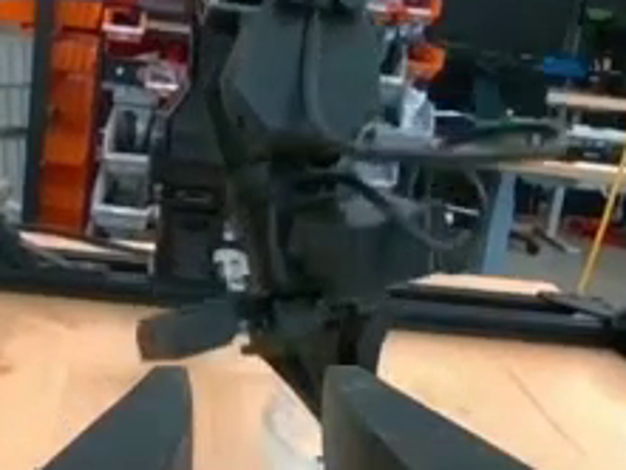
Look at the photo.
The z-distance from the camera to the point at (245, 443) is 21.3 in.
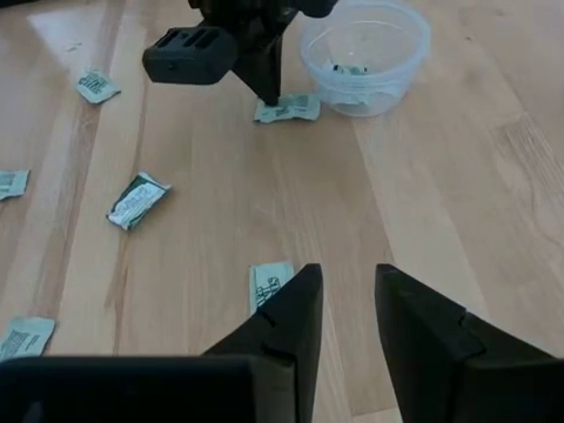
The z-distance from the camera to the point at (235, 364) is 1.4 in.
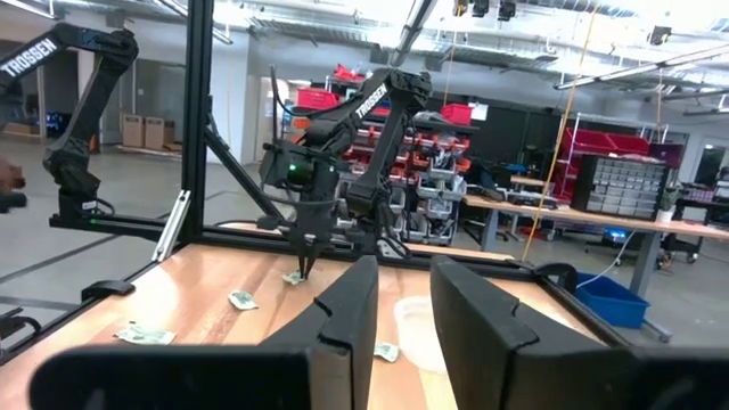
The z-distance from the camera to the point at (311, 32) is 194.6 in.
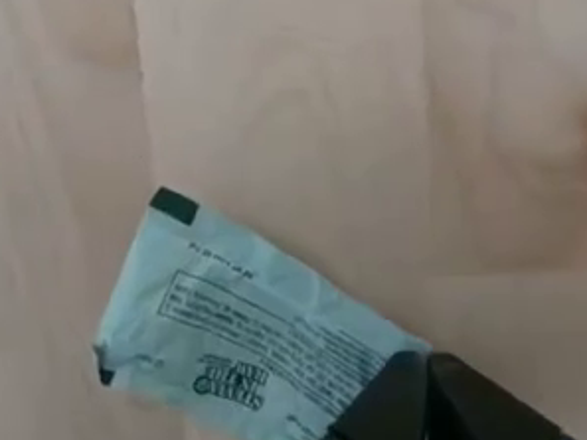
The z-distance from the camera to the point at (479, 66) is 4.0 in.
